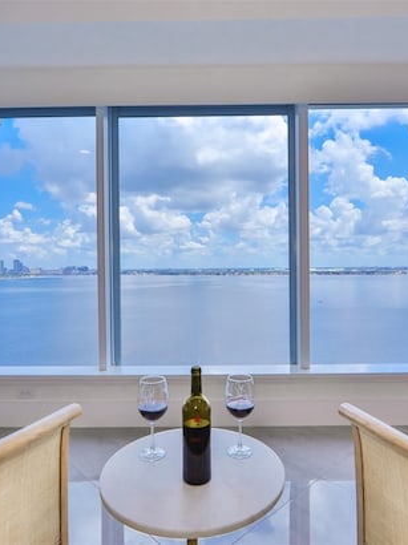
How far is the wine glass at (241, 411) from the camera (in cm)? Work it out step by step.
Edge pixels: (239, 374), (239, 458)
Physical span ≈ 31.5 cm
Span in the image = 458 - 374 = 84 px
Focal length ≈ 340 px
Depth = focal length · physical span / span in the image = 340 · 31.5 / 84 = 127.5 cm
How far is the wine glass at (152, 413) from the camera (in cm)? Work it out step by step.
Edge pixels: (153, 375), (152, 461)
Physical span ≈ 30.9 cm
Span in the image = √((153 - 152)² + (461 - 375)²) = 86 px
Depth = focal length · physical span / span in the image = 340 · 30.9 / 86 = 122.2 cm
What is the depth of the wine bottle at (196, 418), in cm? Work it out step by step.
Edge pixels: (197, 366), (196, 485)
Physical span ≈ 38.0 cm
Span in the image = √((197 - 196)² + (485 - 366)²) = 119 px
Depth = focal length · physical span / span in the image = 340 · 38.0 / 119 = 108.6 cm
